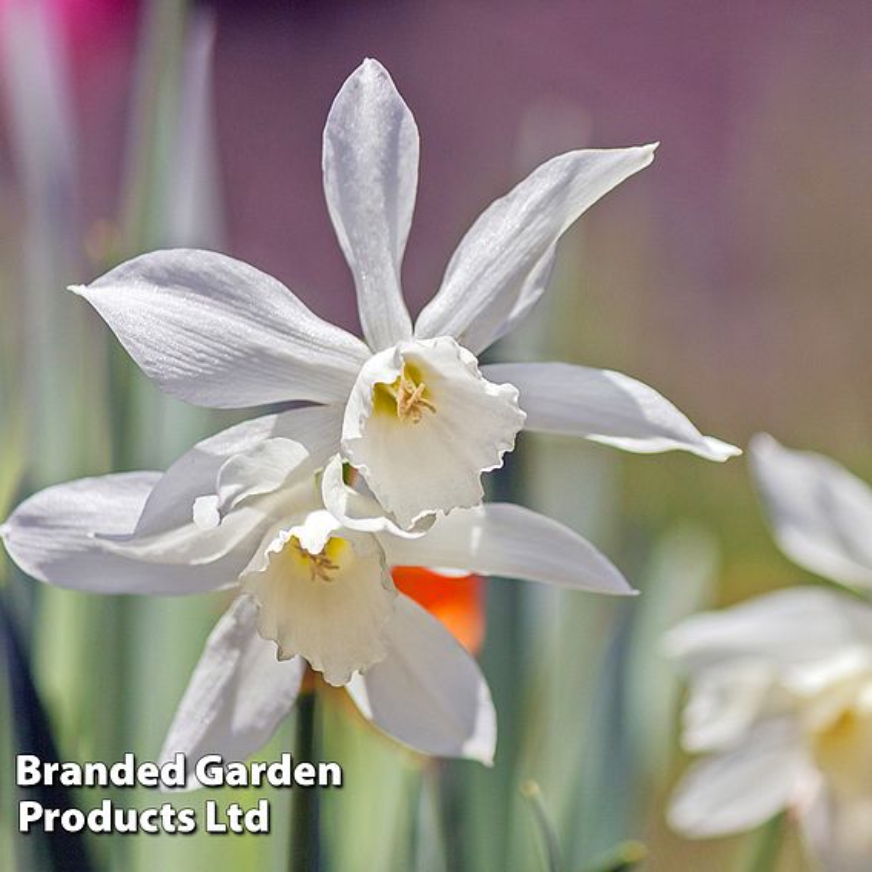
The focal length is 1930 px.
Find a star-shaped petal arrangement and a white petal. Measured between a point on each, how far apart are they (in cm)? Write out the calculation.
Star-shaped petal arrangement: pixel (399, 364), depth ~ 17.2 cm
White petal: pixel (223, 332), depth ~ 16.8 cm
Offset across the image ~ 1.6 cm
Depth offset = 17.2 - 16.8 = 0.4 cm
Distance = sqrt(offset across the image**2 + depth offset**2) = sqrt(1.6**2 + 0.4**2) = 1.6 cm
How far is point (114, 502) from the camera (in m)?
0.176
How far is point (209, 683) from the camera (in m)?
0.186
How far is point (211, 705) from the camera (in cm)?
18.6
